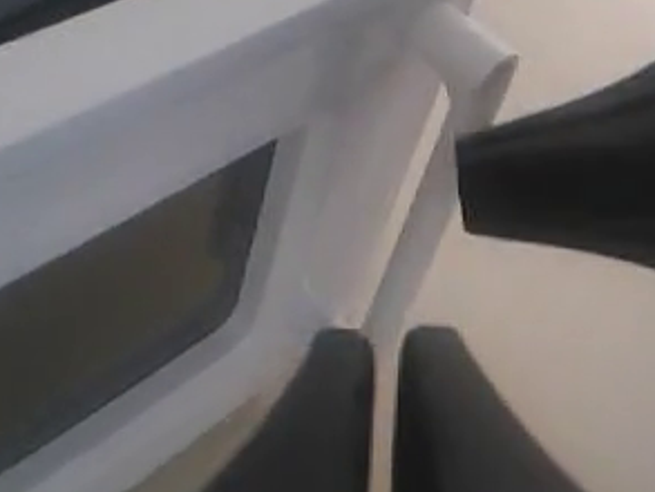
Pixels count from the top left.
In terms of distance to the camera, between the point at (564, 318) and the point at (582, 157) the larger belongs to the point at (564, 318).
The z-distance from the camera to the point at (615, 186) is twenty-five centimetres.
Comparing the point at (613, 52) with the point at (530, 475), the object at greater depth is the point at (613, 52).
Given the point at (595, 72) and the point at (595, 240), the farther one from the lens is the point at (595, 72).
